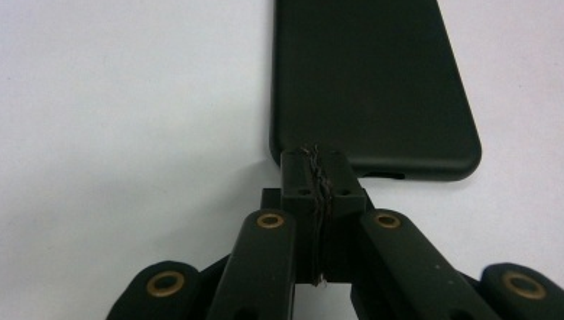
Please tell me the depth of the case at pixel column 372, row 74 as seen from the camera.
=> 12.4cm
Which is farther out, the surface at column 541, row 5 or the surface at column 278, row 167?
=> the surface at column 541, row 5
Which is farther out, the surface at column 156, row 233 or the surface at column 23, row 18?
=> the surface at column 23, row 18
